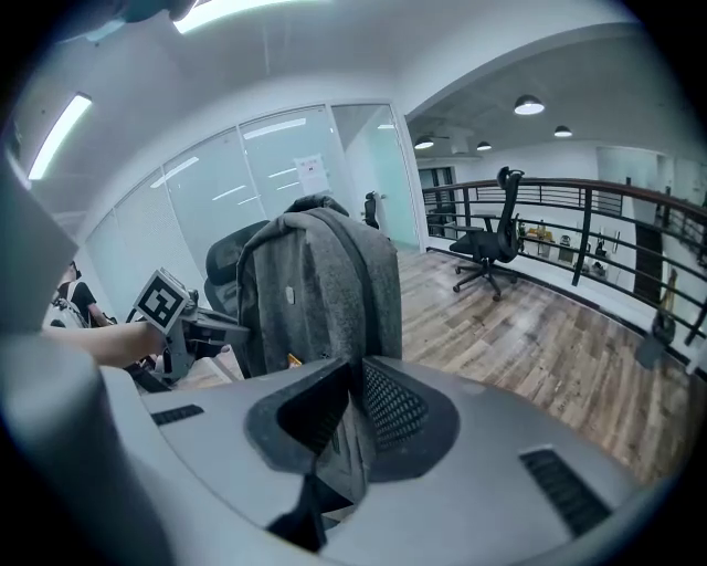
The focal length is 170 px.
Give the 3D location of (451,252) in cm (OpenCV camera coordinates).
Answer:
(139.3, -41.0, 225.9)

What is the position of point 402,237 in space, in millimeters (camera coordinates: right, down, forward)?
(858, -807, 3007)

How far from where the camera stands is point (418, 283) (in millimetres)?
1889

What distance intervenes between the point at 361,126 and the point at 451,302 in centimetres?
306.9

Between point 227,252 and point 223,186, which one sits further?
point 223,186

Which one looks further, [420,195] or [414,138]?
[414,138]

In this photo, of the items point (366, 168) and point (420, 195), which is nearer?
point (420, 195)

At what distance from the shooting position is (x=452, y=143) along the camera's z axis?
11.931 feet

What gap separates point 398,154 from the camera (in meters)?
2.13

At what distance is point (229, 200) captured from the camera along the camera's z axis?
1.58 metres

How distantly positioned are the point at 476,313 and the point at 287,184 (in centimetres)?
236.0

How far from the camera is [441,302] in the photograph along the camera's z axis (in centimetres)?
148.0

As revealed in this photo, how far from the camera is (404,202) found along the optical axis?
99.93 inches

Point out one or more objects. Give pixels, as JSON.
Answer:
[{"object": "bag", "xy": [322, 293]}]

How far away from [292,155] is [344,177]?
689 millimetres

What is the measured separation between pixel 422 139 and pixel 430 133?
49.0 cm

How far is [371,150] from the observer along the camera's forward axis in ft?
8.69

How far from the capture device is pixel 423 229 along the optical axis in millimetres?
2513
